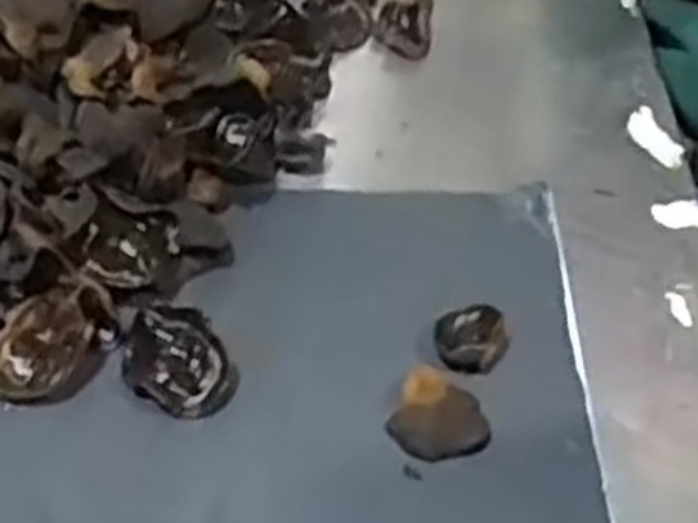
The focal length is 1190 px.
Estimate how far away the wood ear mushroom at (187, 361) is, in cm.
49.0
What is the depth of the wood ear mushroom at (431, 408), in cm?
48.7
